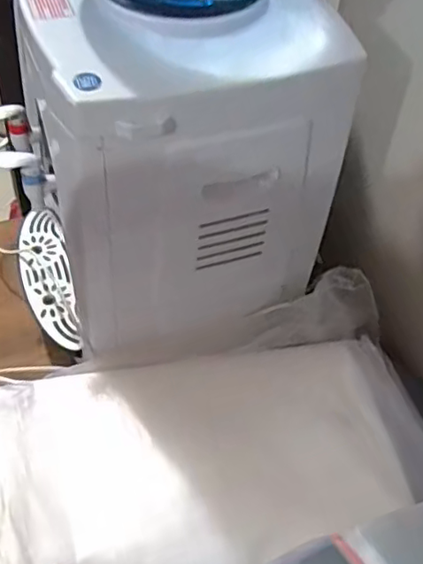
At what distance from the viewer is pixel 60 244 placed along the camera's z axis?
0.827 meters

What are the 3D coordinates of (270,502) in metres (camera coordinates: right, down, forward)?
(0.054, 0.206, 0.589)

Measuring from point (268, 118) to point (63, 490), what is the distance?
1.298 feet

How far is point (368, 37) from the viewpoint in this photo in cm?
72.7

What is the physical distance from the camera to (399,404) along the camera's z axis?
0.698 metres

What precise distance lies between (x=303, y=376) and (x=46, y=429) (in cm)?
28.6

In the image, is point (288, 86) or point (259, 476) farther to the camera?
point (259, 476)

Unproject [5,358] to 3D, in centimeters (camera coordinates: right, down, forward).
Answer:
(-27.2, 9.9, 77.5)

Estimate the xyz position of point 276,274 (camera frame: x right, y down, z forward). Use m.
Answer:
(0.072, -0.011, 0.669)

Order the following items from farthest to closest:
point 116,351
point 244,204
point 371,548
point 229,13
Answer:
point 116,351 → point 244,204 → point 229,13 → point 371,548

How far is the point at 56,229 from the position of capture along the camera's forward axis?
82.3 cm

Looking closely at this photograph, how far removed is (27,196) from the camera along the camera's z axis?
0.612 metres

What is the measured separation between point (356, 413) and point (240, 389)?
12.7cm

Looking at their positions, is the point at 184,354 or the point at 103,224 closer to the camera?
the point at 103,224

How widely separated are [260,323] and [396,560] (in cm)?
28.9

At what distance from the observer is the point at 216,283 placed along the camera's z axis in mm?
667

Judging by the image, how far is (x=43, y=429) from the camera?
2.009 feet

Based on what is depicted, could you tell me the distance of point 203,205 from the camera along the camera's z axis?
21.59 inches

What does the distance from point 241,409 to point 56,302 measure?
0.276 m

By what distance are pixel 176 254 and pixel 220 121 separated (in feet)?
0.499

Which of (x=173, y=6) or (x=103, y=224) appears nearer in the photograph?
(x=173, y=6)

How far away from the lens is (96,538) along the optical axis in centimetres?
55.8

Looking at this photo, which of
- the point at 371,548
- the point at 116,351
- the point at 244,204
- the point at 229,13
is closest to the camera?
the point at 371,548
